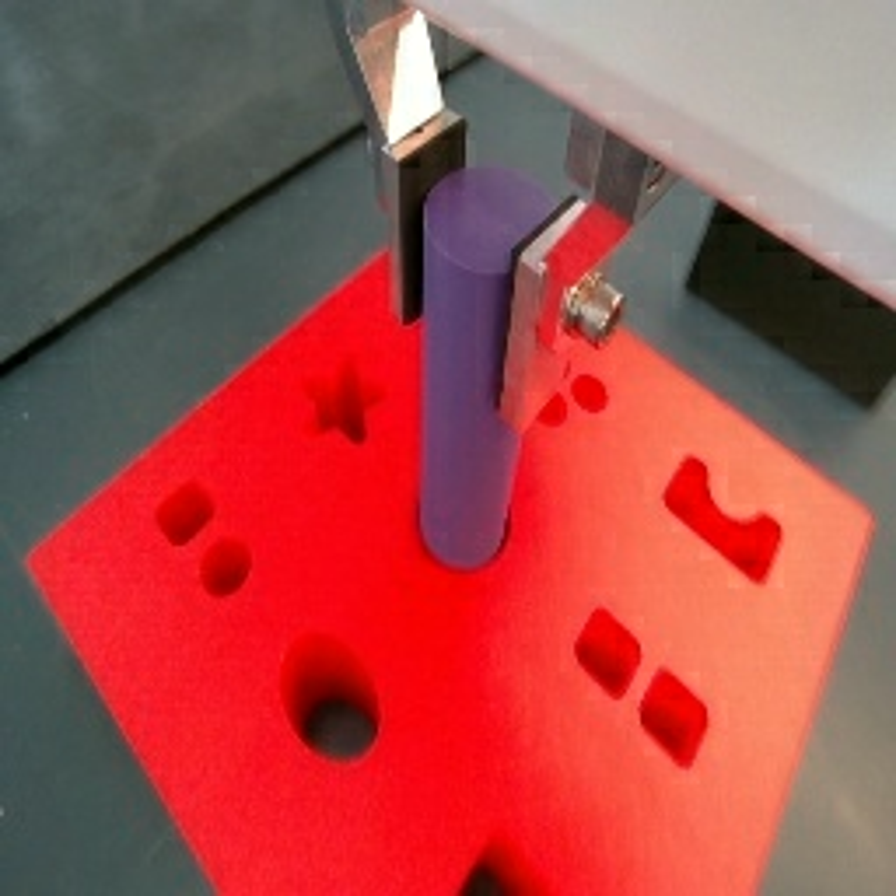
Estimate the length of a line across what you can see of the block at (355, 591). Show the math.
Actual span ≈ 25.6 cm
Edges: (81, 509), (805, 727)
Span in pixels = √((805 - 81)² + (727 - 509)²) = 756 px
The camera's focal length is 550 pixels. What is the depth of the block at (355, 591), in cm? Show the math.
Distance from the camera = focal length · actual span / span in pixels = 550 · 25.6 / 756 = 18.6 cm
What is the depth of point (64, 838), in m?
0.20
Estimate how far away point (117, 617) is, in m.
0.18
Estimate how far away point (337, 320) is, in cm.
25.3
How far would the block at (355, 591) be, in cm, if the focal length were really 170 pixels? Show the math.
Distance from the camera = focal length · actual span / span in pixels = 170 · 25.6 / 756 = 5.8 cm
